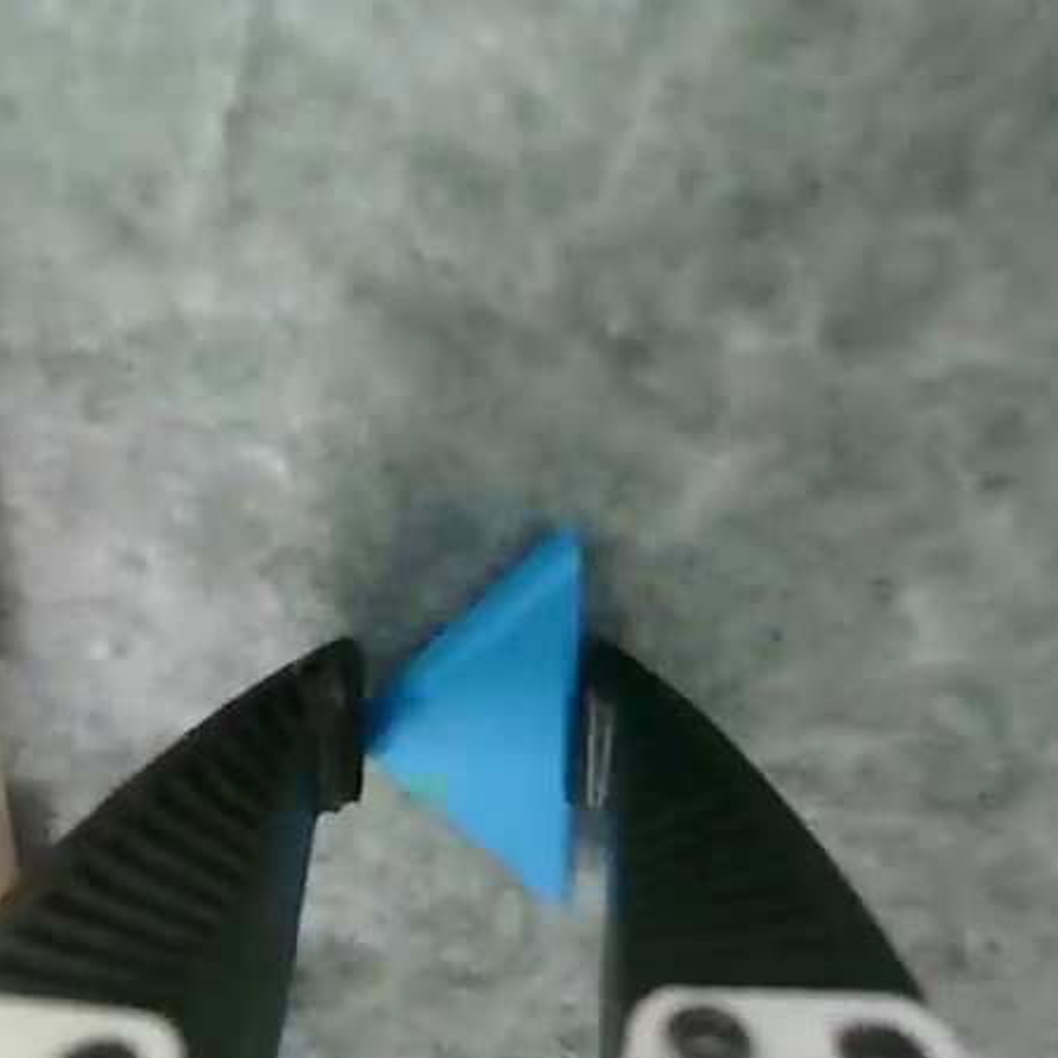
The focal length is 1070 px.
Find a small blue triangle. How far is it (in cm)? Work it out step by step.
Location: (493, 724)
Edge pixels: (368, 705), (580, 715)
Span in the image = √((580 − 368)² + (715 − 705)²) = 212 px
True span ≈ 2.3 cm
Depth = focal length × true span / span in the image = 1070 × 2.3 / 212 = 11.6 cm
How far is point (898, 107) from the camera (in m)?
0.09
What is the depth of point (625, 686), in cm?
11.0
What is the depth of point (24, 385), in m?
0.11
